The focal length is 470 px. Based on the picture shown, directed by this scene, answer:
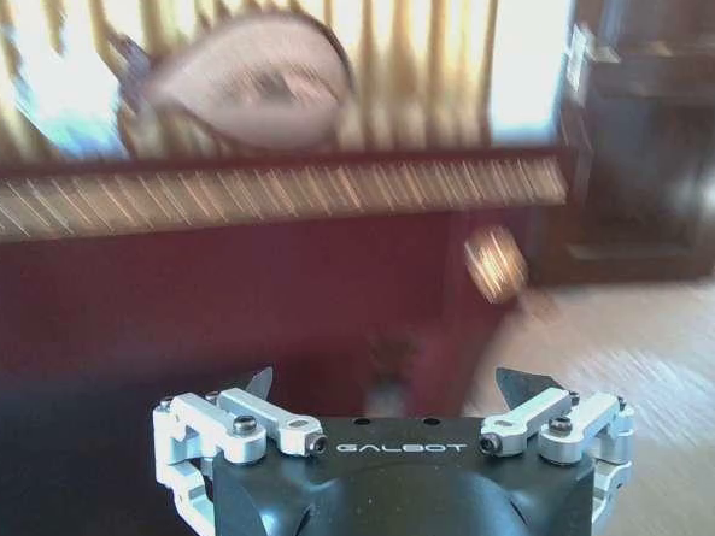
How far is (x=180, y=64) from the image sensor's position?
167.0cm

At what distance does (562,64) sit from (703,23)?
49.9cm

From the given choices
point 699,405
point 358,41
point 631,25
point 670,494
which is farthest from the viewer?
point 358,41

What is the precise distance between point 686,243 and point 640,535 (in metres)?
1.471

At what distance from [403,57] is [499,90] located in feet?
1.916

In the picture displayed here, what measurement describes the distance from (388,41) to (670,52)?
4.131 ft

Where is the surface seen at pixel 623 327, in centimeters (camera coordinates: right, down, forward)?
(97.7, 21.7, 170.7)

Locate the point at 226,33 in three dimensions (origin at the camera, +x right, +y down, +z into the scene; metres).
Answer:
(-0.466, -0.837, 1.670)

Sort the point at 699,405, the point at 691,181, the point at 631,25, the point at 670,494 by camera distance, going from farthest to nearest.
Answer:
the point at 691,181 > the point at 631,25 > the point at 699,405 > the point at 670,494

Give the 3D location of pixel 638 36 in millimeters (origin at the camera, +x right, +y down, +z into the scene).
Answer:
(996, -821, 1644)

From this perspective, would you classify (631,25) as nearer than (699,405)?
No

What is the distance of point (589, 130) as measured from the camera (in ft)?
5.742

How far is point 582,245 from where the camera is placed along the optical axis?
1.927 meters

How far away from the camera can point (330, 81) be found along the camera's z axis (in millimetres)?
1762

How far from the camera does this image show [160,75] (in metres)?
1.667

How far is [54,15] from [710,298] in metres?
2.961

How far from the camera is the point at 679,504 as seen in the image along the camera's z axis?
1000 millimetres

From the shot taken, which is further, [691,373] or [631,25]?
[631,25]

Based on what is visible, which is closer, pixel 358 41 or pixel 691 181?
pixel 691 181

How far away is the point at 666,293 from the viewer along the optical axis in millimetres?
1971

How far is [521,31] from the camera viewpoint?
194.6 centimetres

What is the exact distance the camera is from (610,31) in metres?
1.632

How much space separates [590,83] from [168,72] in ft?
4.969
